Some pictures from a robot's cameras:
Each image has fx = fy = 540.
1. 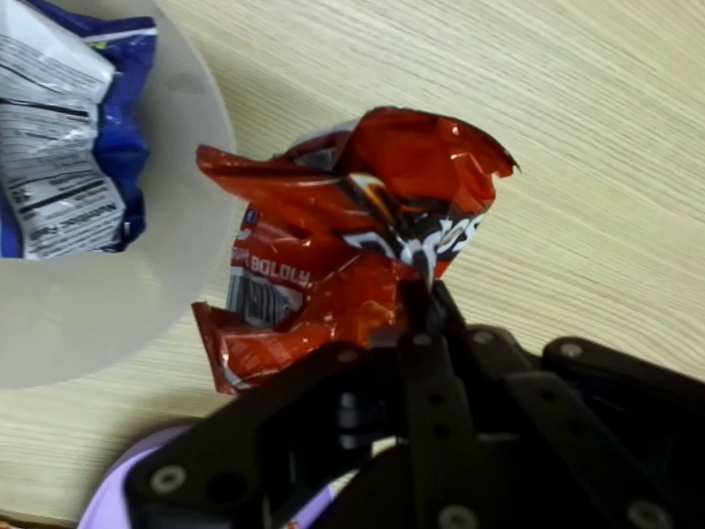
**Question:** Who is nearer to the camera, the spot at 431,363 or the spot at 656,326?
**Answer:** the spot at 431,363

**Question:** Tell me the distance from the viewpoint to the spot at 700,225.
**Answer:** approximately 45.9 cm

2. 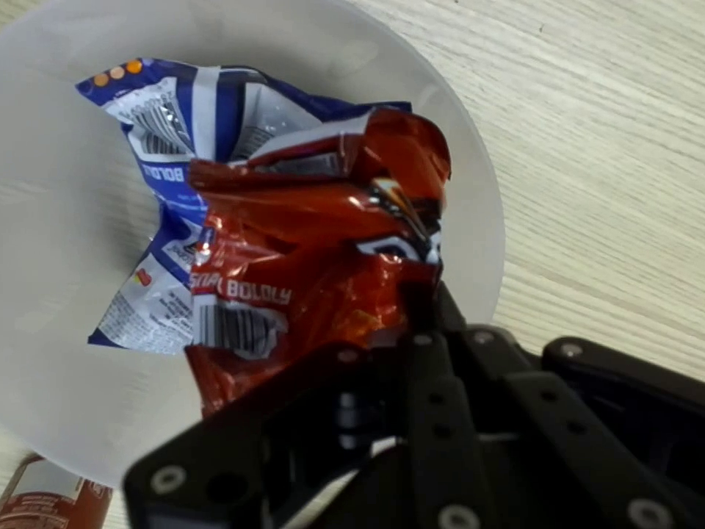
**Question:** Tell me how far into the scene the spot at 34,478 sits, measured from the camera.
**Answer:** approximately 28.4 cm

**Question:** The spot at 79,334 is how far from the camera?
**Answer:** approximately 24.9 cm

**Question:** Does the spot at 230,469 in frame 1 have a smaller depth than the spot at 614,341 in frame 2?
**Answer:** yes

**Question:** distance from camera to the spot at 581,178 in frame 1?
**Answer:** approximately 40.0 cm

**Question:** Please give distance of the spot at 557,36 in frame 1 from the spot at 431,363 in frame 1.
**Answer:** approximately 30.5 cm

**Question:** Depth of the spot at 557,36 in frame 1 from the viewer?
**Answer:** approximately 34.3 cm

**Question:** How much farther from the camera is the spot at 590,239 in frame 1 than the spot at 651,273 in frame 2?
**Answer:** 11.3 cm

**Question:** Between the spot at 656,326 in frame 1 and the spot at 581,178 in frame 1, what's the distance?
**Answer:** approximately 19.0 cm

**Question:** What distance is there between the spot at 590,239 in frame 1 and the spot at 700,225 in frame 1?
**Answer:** approximately 10.7 cm

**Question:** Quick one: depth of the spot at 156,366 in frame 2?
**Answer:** approximately 27.0 cm

